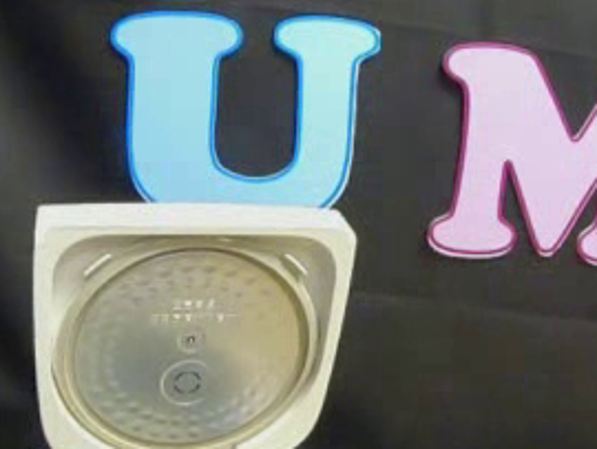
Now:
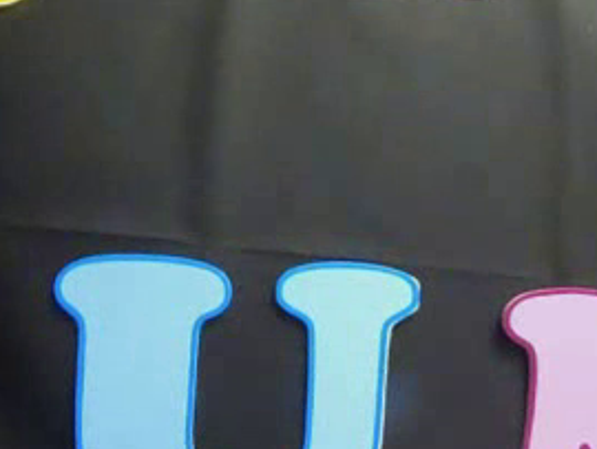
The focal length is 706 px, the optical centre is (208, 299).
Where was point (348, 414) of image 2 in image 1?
[327, 126]
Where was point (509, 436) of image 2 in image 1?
[450, 151]
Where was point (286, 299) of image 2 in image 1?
[282, 42]
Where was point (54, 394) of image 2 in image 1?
[111, 115]
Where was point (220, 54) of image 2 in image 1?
out of view
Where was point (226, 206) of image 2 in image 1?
out of view
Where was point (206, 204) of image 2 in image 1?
out of view
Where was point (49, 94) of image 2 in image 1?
out of view
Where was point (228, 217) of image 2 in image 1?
out of view
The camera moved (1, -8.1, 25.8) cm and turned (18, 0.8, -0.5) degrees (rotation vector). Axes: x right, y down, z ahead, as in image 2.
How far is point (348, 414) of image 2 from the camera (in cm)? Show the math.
In image 1: (327, 126)
Lens distortion: too large to triangulate
Depth: about 61.7 cm
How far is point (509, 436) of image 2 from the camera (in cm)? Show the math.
In image 1: (450, 151)
Lens distortion: too large to triangulate
Depth: about 60.5 cm
